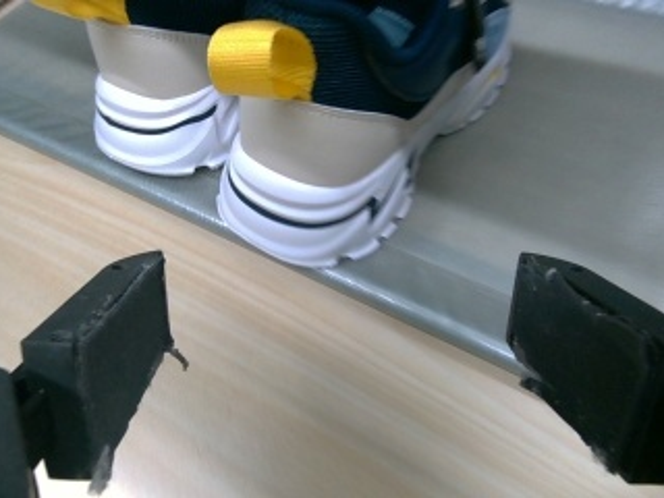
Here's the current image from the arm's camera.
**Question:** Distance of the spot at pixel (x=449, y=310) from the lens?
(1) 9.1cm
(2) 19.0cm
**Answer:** (2) 19.0cm

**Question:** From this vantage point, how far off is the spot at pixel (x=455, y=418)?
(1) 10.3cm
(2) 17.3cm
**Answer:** (2) 17.3cm

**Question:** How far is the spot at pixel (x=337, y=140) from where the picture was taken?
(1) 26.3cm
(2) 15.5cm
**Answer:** (2) 15.5cm

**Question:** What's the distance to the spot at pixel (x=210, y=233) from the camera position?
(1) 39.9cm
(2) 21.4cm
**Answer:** (2) 21.4cm

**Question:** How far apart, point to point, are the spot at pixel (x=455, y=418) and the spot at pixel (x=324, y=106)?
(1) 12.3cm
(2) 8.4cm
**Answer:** (1) 12.3cm

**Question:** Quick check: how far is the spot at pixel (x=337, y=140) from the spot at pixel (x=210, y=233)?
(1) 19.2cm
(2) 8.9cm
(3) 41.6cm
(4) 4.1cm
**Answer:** (2) 8.9cm

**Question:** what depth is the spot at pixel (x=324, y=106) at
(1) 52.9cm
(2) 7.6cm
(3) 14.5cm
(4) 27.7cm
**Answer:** (3) 14.5cm

